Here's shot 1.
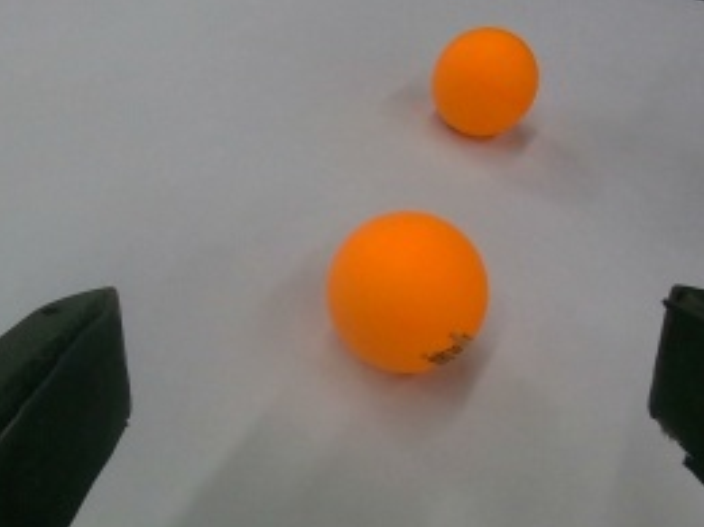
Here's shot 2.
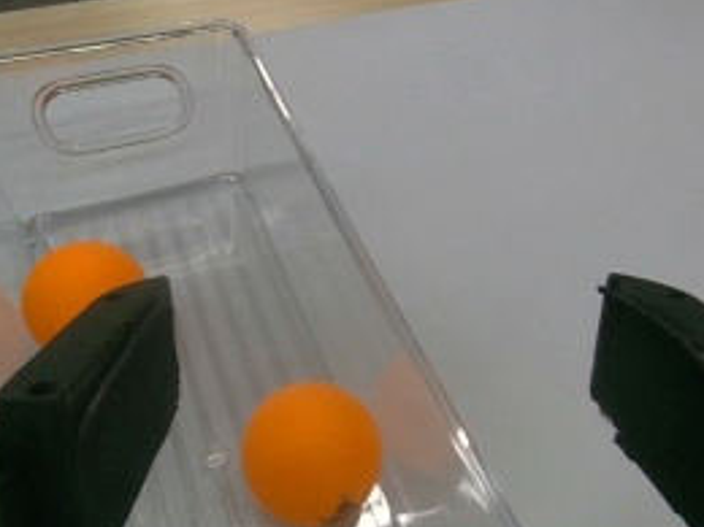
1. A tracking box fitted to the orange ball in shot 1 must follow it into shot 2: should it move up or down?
Down
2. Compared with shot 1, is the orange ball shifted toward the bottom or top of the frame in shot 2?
Bottom
